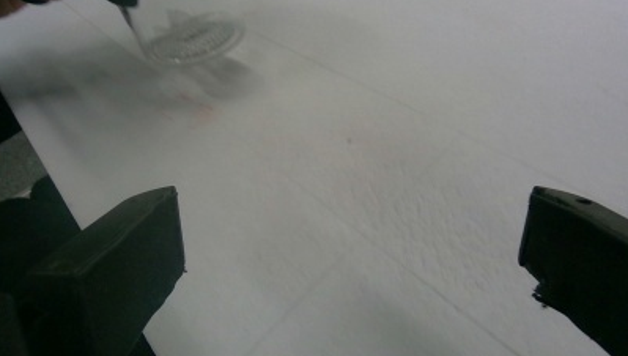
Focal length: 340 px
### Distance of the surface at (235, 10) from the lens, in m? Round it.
0.36

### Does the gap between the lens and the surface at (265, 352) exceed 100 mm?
yes

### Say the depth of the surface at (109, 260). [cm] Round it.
6

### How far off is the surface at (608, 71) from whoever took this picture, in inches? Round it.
9

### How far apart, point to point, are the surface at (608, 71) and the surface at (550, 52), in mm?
38

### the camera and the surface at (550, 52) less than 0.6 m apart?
yes

